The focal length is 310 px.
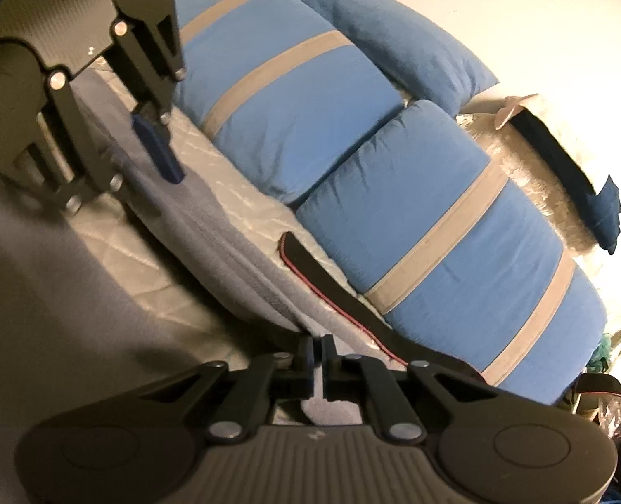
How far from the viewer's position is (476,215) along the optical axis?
0.42 m

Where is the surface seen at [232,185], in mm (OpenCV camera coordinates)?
(-103, -88, 390)

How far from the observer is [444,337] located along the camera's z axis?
411 millimetres

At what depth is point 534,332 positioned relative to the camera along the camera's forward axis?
38.8cm

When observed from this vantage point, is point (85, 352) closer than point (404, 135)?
Yes

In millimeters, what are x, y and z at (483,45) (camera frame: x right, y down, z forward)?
(490, -603, 629)

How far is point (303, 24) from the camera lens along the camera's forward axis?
46.8 cm

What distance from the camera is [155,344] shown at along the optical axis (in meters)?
0.13

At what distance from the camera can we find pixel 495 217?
0.42 meters

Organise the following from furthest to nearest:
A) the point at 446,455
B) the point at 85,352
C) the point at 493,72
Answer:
the point at 493,72 → the point at 85,352 → the point at 446,455

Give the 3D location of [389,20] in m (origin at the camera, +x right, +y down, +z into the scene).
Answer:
(0.171, -0.522, 0.523)

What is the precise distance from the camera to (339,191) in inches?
18.00

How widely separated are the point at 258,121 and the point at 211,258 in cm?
35.2

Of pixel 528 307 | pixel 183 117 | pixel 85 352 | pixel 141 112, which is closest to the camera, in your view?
pixel 85 352

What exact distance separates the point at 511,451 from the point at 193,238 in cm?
18.4

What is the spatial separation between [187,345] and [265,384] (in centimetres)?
12.0

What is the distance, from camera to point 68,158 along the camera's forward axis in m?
0.10

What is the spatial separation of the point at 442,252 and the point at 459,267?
0.114ft

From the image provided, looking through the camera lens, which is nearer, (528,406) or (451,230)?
(528,406)

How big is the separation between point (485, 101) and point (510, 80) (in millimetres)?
118

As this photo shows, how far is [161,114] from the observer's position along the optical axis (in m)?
0.14

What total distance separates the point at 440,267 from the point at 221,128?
41.5 centimetres

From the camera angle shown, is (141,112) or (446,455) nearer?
(446,455)
